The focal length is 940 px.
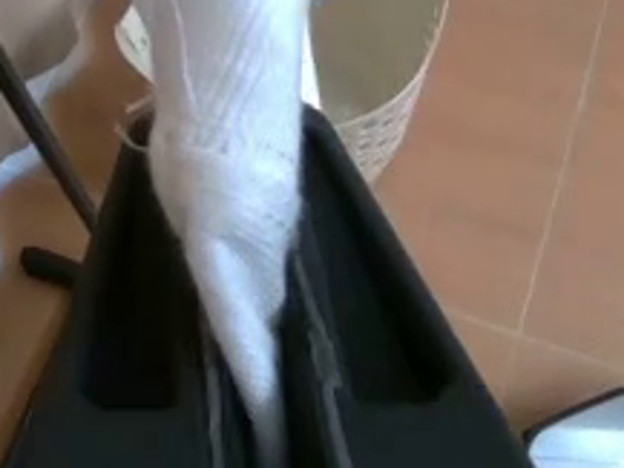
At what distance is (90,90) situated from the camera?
151.0 cm

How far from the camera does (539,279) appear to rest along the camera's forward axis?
137.4 cm

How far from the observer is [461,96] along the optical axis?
58.92 inches

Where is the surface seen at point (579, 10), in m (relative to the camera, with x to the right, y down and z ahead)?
(0.420, -0.360, 1.548)

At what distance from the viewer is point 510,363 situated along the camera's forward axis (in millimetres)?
1328

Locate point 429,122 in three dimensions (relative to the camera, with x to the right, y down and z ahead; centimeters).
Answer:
(17.7, -17.4, 147.9)

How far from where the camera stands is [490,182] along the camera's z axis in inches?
56.53

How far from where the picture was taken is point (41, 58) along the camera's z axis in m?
1.427

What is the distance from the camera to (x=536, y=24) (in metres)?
1.541

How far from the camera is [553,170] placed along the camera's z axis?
143.9 cm

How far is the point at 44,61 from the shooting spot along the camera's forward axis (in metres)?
1.432
